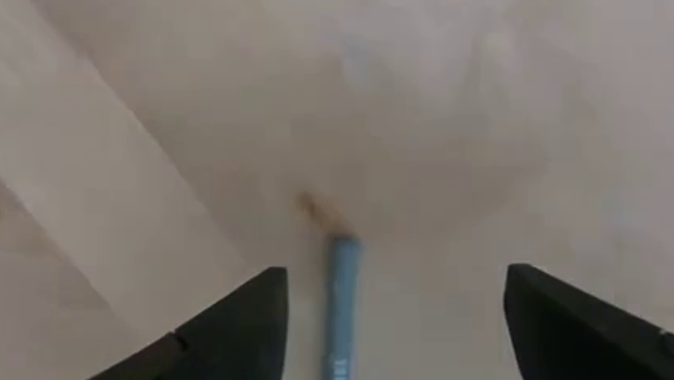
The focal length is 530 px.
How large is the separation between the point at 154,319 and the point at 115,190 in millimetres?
44

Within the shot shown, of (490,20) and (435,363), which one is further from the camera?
(435,363)

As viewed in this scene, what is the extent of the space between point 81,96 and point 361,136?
8.5cm

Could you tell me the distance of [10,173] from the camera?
0.537 feet

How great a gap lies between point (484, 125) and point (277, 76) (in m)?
0.064

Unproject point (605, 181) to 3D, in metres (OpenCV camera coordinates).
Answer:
(0.083, -0.002, 0.160)

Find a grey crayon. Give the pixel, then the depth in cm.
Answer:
(340,356), 17.1 cm

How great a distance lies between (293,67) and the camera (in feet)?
0.511

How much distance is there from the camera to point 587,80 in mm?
154

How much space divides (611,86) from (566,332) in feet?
0.336

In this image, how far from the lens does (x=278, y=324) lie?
0.311 feet

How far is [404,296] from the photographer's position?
16.9 cm

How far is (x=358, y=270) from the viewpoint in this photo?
167 mm

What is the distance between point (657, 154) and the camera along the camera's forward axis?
0.519 feet

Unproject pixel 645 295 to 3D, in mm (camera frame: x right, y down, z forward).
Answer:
(100, 34, 167)

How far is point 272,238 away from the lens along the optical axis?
16.6 centimetres
